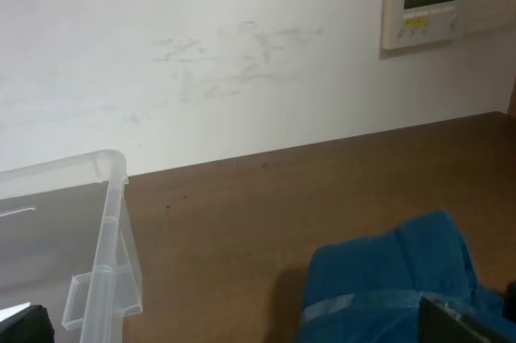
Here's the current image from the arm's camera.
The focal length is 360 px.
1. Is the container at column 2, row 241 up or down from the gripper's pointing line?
It's down.
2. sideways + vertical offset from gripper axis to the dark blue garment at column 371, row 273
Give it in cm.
Go 10.3 cm right and 7.8 cm down.
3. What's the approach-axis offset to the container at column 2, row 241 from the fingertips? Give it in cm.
Estimated 21.6 cm.
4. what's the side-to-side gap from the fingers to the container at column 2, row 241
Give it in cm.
Something like 21.0 cm left.
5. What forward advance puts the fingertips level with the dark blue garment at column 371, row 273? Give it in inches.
4.9 in ahead.
